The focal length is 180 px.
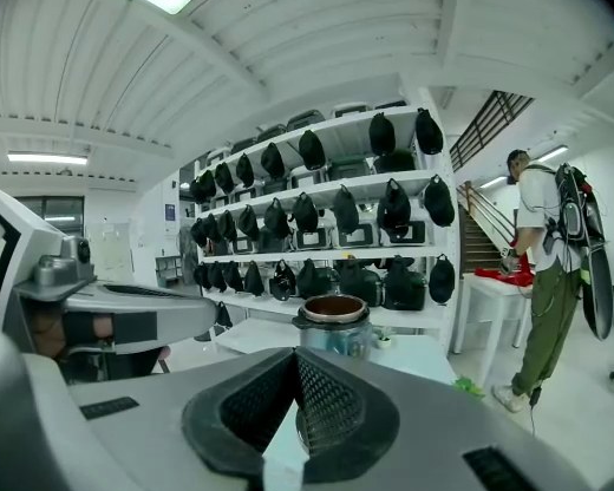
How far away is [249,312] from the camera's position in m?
2.140

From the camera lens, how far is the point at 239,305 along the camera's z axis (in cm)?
139.1

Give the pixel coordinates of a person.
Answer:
(552,276)

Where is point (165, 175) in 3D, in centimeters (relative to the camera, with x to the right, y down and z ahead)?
(-278.6, -147.1, 287.0)

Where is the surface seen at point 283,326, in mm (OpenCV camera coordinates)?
(-252, 904, 1857)

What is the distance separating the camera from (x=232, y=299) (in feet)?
4.676

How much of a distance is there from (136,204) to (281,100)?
394.1 centimetres

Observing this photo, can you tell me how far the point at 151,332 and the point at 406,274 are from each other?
101.0 centimetres

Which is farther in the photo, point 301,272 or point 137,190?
point 137,190

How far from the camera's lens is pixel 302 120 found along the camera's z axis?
122.0cm

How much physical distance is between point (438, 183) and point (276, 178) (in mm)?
986

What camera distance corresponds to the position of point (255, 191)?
147.5 cm

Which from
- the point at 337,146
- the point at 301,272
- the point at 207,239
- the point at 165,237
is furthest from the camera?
the point at 165,237

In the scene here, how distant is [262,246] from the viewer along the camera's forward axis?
4.751ft

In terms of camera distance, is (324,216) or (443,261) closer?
(443,261)

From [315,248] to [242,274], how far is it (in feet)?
2.120

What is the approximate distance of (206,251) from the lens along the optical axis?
1.586 meters

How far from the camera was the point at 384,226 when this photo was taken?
2.990 ft

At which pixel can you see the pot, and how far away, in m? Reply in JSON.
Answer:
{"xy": [334, 318], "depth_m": 0.499}
